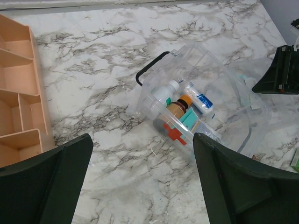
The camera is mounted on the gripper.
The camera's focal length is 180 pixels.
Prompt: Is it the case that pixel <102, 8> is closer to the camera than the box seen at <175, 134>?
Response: No.

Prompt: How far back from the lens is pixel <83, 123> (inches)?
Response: 15.0 in.

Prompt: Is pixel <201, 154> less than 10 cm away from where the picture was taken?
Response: No.

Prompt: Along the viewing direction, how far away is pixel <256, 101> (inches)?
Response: 14.0 in.

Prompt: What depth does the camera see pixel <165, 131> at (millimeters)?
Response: 374 mm.

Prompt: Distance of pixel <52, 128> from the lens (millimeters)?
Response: 363 mm.

